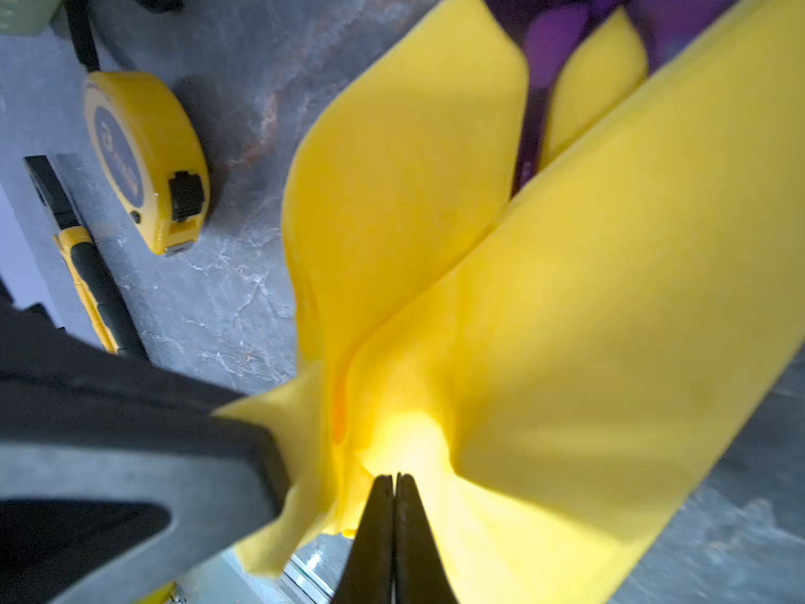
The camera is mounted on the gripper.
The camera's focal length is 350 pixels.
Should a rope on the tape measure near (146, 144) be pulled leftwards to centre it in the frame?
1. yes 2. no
2
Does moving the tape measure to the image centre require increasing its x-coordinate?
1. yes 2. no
1
